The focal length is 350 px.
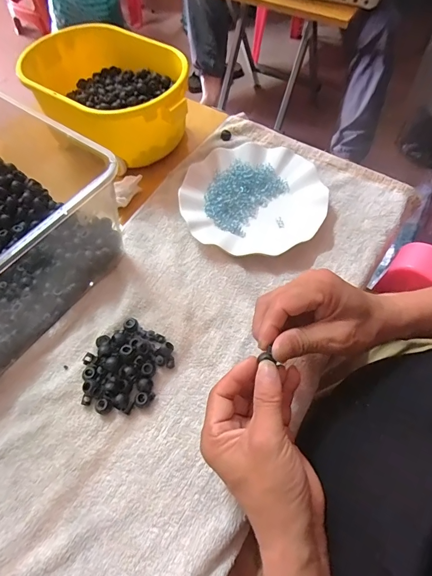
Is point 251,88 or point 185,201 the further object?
point 251,88

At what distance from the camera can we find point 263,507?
9.53 inches

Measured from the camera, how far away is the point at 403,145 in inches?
47.75

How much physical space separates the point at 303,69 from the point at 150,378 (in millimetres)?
1240

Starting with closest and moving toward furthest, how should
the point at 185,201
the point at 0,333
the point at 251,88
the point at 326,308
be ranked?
the point at 326,308, the point at 0,333, the point at 185,201, the point at 251,88

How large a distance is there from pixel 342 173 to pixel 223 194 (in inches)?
6.60

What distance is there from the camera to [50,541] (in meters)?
0.295

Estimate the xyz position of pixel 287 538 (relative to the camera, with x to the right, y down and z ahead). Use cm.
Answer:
(4.8, 16.8, 23.6)

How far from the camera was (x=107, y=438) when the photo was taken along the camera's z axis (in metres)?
0.335

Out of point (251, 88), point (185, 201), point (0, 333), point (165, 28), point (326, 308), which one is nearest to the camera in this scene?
point (326, 308)

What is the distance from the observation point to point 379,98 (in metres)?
1.157

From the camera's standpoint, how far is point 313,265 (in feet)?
1.384

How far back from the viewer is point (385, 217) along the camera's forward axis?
45.4cm

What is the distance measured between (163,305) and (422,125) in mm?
1203

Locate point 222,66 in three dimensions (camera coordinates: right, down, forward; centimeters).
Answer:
(2.1, -75.9, 121.0)

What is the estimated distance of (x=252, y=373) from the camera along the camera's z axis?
0.962 feet

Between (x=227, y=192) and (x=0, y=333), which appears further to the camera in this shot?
(x=227, y=192)

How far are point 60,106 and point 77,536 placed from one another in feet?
1.530

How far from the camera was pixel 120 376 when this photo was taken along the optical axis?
1.165ft

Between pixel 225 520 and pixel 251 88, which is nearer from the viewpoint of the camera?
pixel 225 520

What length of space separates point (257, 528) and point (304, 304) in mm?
166

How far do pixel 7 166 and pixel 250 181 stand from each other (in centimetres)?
31.7

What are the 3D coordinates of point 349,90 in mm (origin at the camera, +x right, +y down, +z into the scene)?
(421, -621, 1116)
